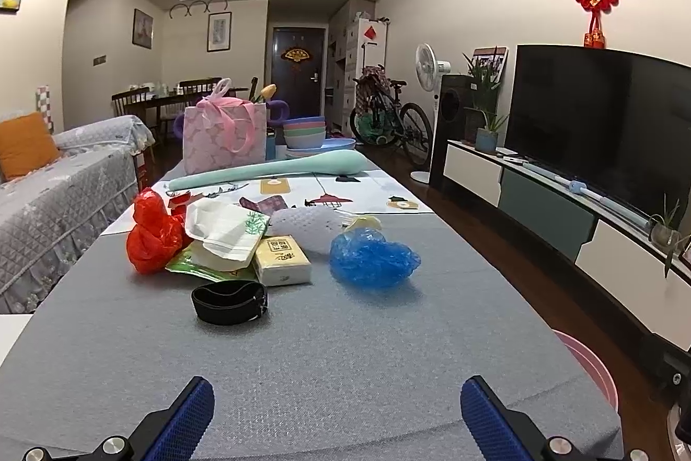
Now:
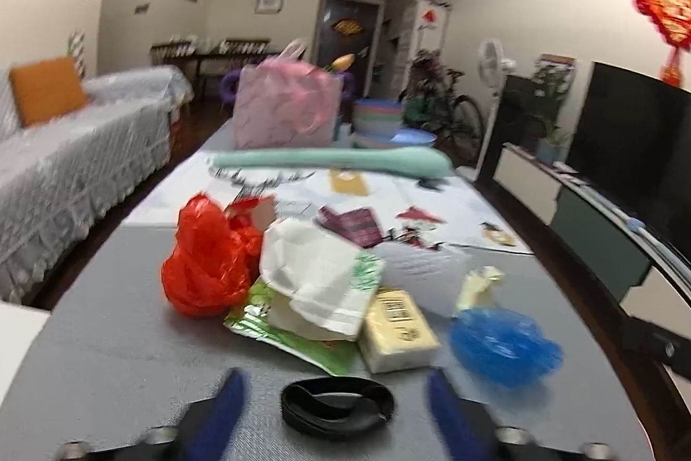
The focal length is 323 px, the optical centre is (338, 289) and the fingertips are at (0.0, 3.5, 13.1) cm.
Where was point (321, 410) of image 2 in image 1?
[215, 299]
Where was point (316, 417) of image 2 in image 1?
[213, 305]
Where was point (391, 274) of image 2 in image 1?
[283, 228]
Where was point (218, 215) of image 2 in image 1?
[158, 198]
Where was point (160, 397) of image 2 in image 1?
[122, 317]
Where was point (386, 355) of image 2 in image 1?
[265, 268]
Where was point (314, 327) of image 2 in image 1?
[219, 259]
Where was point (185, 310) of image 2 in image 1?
[141, 265]
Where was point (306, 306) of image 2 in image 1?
[212, 246]
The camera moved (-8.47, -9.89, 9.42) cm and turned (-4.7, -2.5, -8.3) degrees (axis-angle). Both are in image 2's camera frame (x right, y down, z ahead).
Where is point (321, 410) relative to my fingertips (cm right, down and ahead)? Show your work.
Match in image 1: (215, 299)
Lens distortion: small
Corrected for the turn = (215, 299) rotated by (4.7, 2.5, 8.3) degrees = (232, 256)
Shift in y = 256 - 410 = -154 px
Pixels from centre = 256 - 289 = -33 px
Depth = (focal length × move down - pixels from centre × move ahead) / shift = (323 × (-9.89) - (-33) × 9.42) / (-154) = (-3194.47 - (-310.86)) / (-154) = -2883.61 / (-154) = 18.7 cm
Right of the camera ≈ -1.0 cm
Down from the camera ≈ 7.4 cm
From the fingertips = (right, down, depth) - fingertips = (-1.0, 7.4, 18.7) - (0.0, 3.5, 13.1) = (-1.0, 3.9, 5.6) cm
Between the fingers? no
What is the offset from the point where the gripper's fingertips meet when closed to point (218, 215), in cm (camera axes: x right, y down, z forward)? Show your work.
Match in image 1: (158, 198)
Lens distortion: too large to triangulate
Estimated depth ≈ 20.5 cm
Right of the camera ≈ -8.1 cm
Down from the camera ≈ -5.0 cm
From the fingertips = (right, down, depth) - fingertips = (-8.1, -5.0, 20.5) - (0.0, 3.5, 13.1) = (-8.1, -8.5, 7.4) cm
Between the fingers? no
